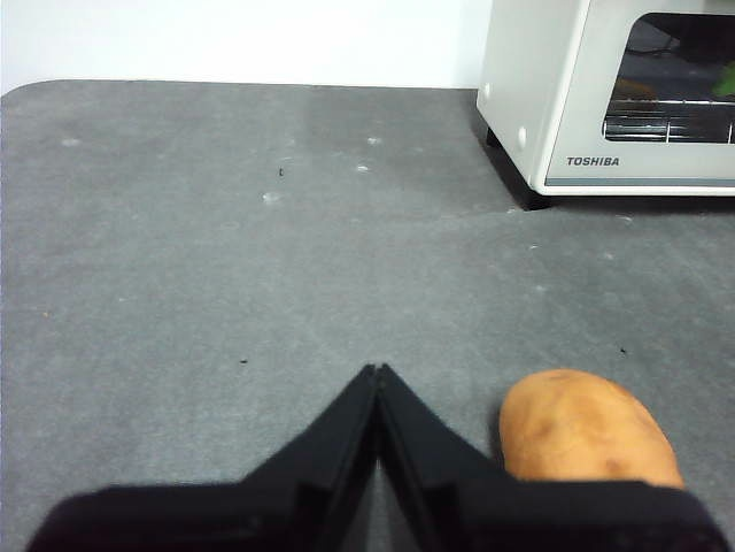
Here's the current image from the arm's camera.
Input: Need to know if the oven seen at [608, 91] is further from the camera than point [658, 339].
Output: Yes.
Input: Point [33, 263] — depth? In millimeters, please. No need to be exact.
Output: 352
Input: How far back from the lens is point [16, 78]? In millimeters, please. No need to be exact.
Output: 676
